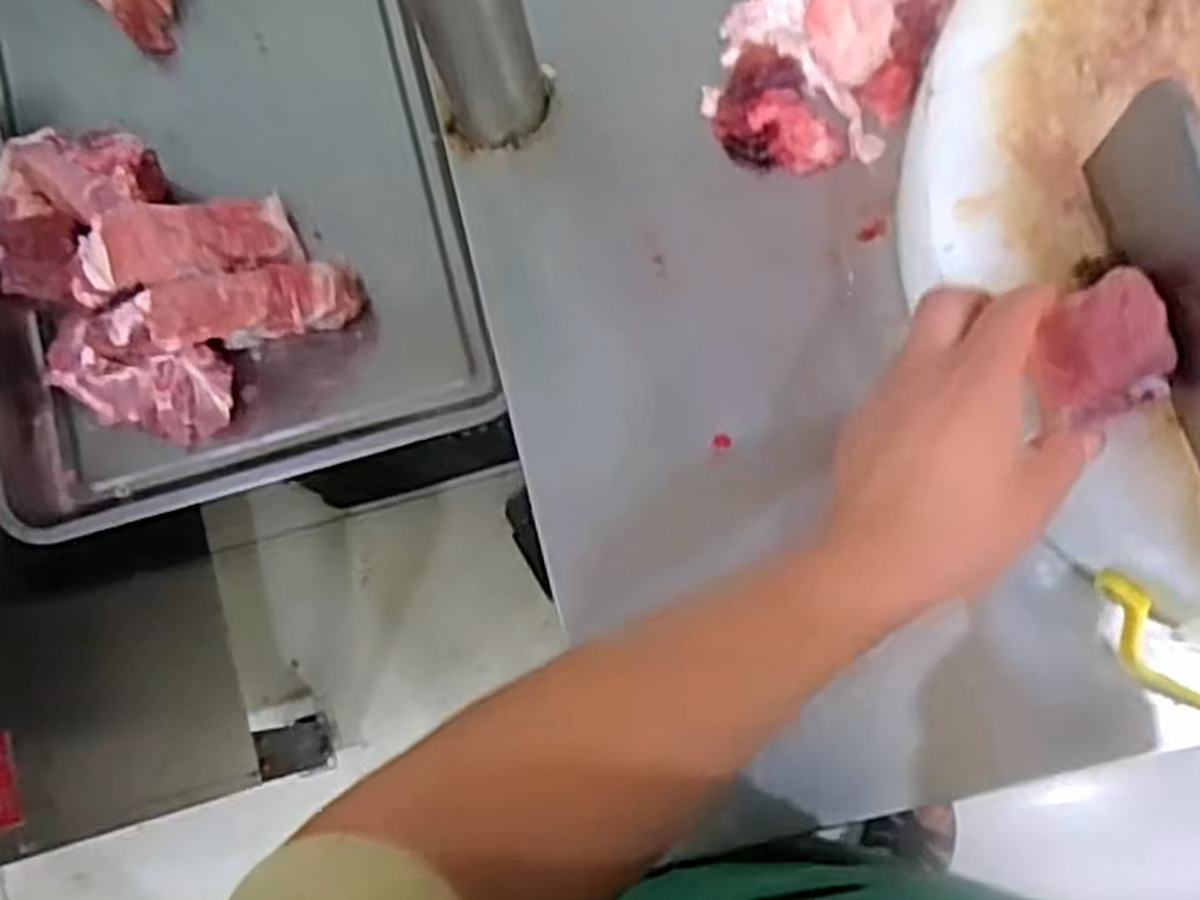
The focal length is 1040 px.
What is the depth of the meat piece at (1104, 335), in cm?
44.2
